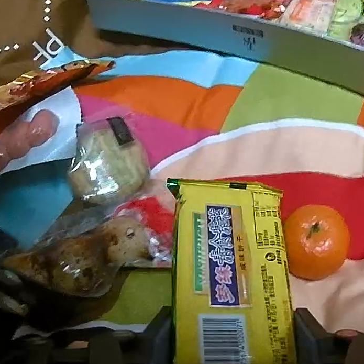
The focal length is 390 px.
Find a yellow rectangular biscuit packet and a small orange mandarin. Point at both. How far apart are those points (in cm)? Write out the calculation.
Yellow rectangular biscuit packet: at (236, 273), depth ≈ 14.5 cm
Small orange mandarin: at (317, 239), depth ≈ 17.9 cm
Difference across the image ≈ 4.0 cm
Depth difference = 17.9 - 14.5 = 3.4 cm
Distance = √(difference across the image² + depth difference²) = √(4.0² + 3.4²) = 5.2 cm
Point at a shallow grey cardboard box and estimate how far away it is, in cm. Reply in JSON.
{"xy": [283, 46], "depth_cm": 24.3}
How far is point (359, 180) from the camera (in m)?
0.212
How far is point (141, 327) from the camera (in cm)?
16.1
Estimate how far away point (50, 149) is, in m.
0.201
